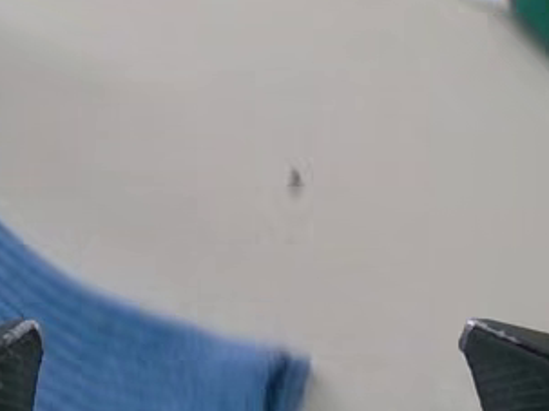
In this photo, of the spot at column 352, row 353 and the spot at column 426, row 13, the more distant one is the spot at column 426, row 13.
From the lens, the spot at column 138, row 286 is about 163 mm away.
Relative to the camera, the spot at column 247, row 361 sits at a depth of 144 mm.
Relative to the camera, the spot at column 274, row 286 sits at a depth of 162 mm.
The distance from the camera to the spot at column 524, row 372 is 89 mm.
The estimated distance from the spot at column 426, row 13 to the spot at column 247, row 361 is 135 mm.
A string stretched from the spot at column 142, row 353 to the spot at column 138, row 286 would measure 21 mm.
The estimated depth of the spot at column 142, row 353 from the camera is 146 mm.
